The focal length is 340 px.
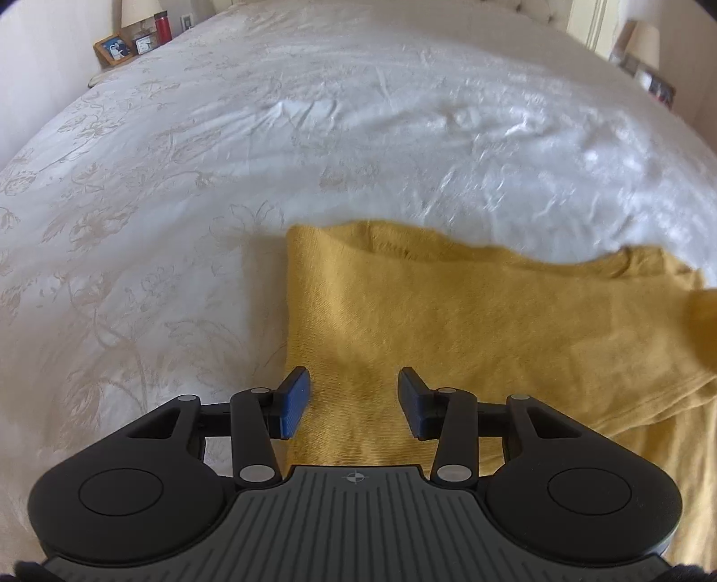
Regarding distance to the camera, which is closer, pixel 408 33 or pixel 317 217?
pixel 317 217

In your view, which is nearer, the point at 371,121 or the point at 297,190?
the point at 297,190

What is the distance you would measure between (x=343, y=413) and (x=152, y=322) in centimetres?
13.0

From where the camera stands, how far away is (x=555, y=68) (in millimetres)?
587

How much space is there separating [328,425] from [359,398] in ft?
0.069

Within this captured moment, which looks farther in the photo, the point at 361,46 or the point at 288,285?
the point at 361,46

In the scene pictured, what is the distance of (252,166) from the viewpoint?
267 mm

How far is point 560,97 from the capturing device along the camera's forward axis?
0.467 meters

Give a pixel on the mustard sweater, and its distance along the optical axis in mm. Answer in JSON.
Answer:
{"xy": [448, 323], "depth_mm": 185}

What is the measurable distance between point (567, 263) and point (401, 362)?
15.9cm

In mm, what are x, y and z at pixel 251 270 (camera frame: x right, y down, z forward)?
(-65, -18, 203)

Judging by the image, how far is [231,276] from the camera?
200mm

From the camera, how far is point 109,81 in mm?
421

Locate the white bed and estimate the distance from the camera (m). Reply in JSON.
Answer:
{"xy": [313, 134], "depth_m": 0.302}

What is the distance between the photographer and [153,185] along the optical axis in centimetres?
25.9

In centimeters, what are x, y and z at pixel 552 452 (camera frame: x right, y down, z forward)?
(4.6, 3.5, 6.1)

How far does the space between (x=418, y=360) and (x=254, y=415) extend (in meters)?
0.108

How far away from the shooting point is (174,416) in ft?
0.276

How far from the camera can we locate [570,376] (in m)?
0.166
